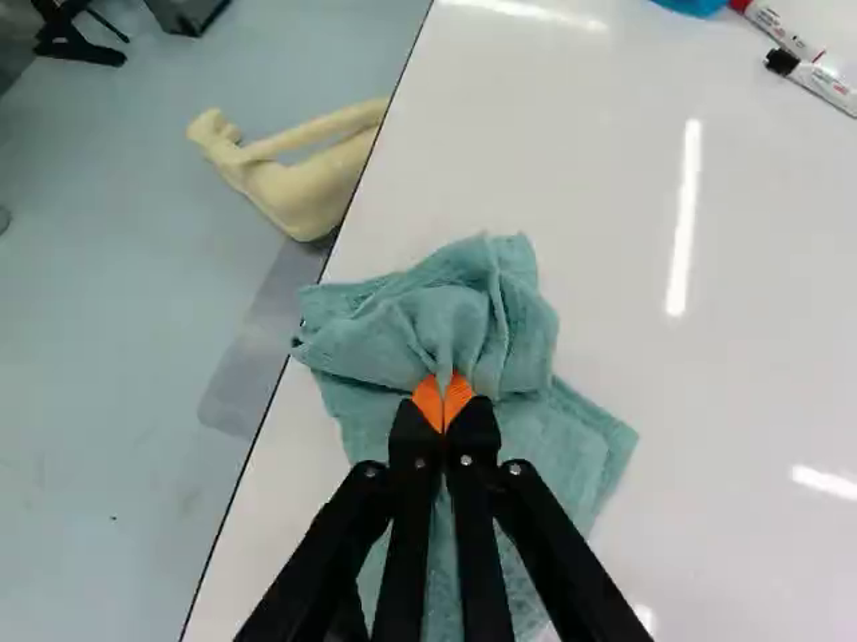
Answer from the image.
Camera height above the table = 21.8 cm
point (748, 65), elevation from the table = 0.0 cm
